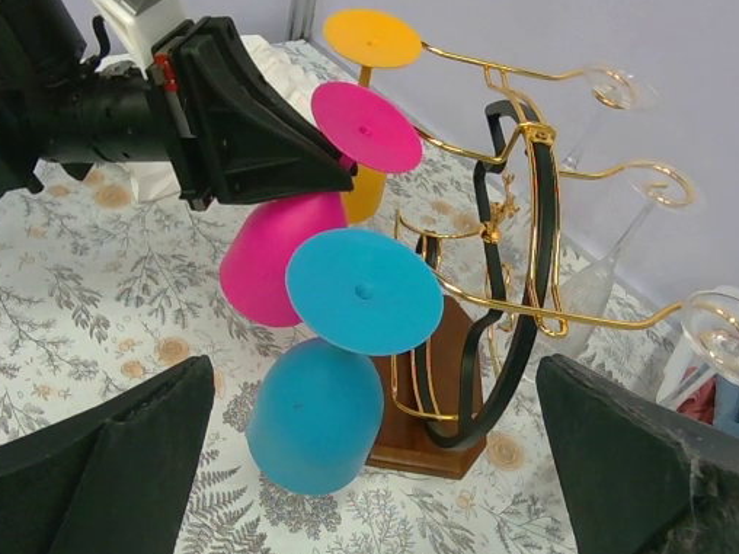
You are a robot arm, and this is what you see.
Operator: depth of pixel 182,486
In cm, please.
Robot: 12.5 cm
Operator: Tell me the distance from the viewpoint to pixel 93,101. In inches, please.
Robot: 13.3 in
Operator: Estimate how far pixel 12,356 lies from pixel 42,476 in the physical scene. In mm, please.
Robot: 483 mm
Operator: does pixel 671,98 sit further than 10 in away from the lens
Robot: Yes
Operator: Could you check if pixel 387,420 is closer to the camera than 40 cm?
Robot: No
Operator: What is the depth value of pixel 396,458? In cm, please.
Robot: 48.5 cm
